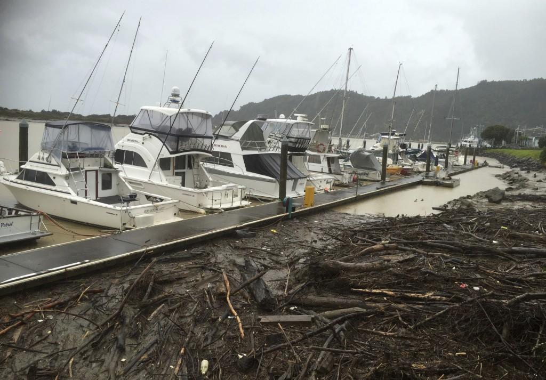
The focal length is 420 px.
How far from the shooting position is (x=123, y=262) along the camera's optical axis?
870 cm

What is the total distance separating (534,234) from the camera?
10.7 metres

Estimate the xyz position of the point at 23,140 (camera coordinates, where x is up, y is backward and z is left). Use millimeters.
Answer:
(2066, -17453, 10385)

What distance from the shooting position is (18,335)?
19.6 ft

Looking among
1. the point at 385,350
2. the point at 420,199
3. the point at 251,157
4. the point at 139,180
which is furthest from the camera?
the point at 420,199

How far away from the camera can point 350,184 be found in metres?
28.0

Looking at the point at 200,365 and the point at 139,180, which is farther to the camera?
the point at 139,180

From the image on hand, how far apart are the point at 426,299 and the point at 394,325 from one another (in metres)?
0.89

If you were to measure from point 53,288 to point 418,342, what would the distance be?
20.1 ft

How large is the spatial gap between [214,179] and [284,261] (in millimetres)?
10766

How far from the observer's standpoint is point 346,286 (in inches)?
280

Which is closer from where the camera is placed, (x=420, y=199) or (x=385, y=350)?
(x=385, y=350)

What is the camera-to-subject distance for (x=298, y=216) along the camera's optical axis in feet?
49.1

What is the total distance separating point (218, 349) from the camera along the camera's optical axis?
5746 millimetres

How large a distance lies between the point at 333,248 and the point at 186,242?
3.61m

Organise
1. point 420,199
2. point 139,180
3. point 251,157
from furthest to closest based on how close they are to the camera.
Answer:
point 420,199 → point 251,157 → point 139,180

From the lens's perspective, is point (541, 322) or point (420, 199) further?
point (420, 199)

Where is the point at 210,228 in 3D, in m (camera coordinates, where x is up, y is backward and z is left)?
(-1.09, -11.68, 1.75)

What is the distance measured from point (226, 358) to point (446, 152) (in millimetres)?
42657

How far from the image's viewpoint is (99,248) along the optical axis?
9.23m

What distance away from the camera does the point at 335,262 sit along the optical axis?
7633mm

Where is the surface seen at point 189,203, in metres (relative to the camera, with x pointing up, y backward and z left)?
(-0.52, -15.75, 3.16)

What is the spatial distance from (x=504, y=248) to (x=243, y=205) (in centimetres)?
1008
